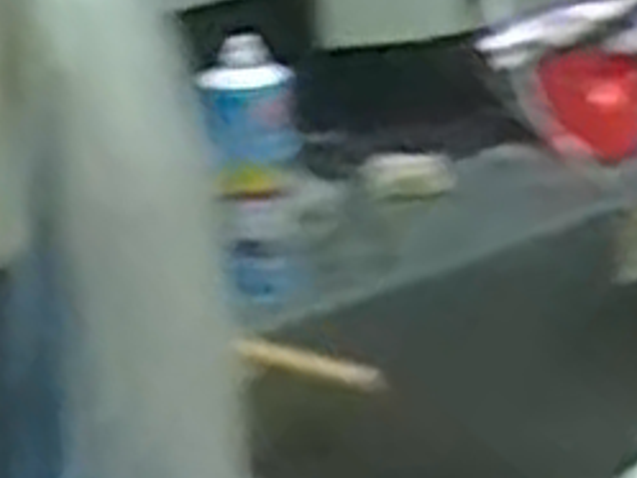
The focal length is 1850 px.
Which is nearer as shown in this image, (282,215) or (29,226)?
(29,226)

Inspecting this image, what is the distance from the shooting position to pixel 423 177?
5.224 feet

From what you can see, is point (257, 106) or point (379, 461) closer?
point (257, 106)

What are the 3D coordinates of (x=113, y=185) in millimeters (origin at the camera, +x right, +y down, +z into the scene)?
(-124, -32, 1116)

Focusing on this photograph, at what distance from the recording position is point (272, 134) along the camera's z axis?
54.61 inches

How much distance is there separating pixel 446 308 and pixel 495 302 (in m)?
0.048

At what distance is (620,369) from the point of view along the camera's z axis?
64.06 inches

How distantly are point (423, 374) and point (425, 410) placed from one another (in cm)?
3.3

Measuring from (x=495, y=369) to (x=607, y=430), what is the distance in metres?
0.142

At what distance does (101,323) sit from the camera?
3.810 ft

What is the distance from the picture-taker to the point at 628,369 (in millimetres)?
1630

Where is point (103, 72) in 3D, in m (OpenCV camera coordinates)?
(-0.127, -0.098, 1.093)

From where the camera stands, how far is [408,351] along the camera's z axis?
153.1cm

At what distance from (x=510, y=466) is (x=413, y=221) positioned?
0.790 feet

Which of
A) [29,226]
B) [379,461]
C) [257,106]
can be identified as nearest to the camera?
[29,226]

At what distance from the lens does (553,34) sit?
6.417ft

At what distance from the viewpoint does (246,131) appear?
136.3 centimetres

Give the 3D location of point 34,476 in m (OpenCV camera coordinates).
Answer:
(-0.184, 0.154, 1.196)

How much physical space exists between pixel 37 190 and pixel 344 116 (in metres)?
0.576

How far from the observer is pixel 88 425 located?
3.905 ft

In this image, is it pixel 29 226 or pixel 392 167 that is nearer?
pixel 29 226

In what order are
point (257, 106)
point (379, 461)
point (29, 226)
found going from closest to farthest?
point (29, 226) < point (257, 106) < point (379, 461)

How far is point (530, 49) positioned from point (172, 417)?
2.763 ft
